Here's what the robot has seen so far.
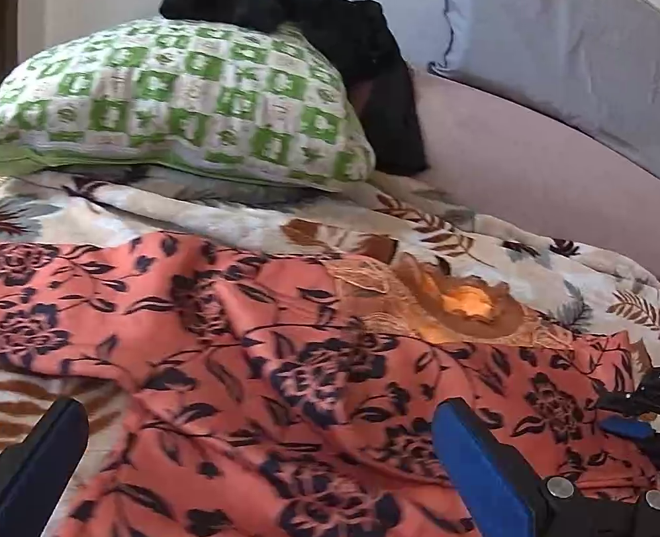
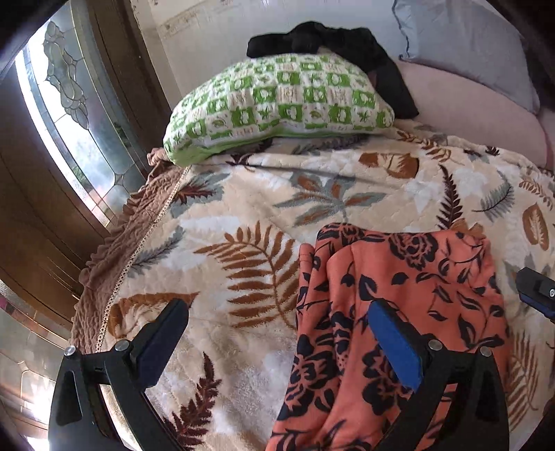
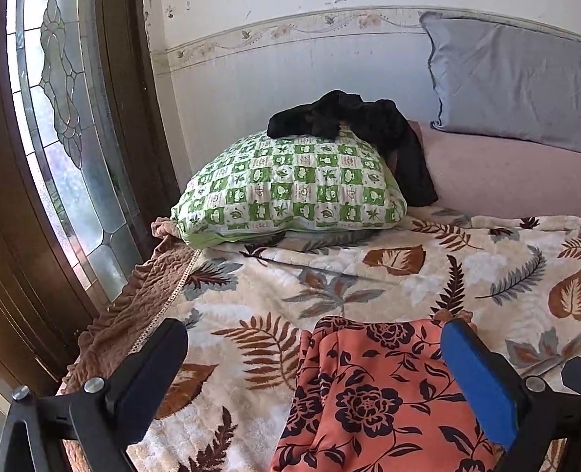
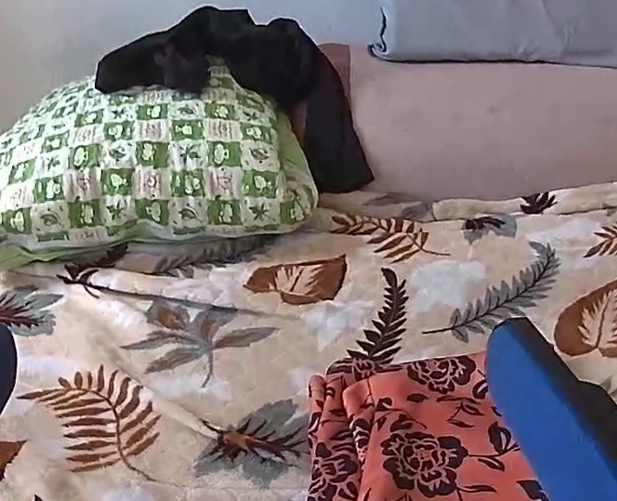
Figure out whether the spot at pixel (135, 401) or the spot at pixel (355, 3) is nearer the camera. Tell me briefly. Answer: Closer: the spot at pixel (135, 401)
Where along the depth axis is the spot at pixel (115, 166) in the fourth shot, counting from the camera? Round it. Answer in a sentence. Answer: The depth is 29 inches.
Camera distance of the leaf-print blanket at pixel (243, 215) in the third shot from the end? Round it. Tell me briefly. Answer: 13 inches.
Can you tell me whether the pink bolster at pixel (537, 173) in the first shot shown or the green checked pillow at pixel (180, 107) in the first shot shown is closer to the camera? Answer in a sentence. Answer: The green checked pillow is closest.
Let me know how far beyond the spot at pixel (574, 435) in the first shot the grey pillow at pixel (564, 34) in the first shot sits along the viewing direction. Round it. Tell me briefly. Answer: Roughly 12 inches farther from the camera.
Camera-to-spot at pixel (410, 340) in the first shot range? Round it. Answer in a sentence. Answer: The spot at pixel (410, 340) in the first shot sits about 12 inches away.
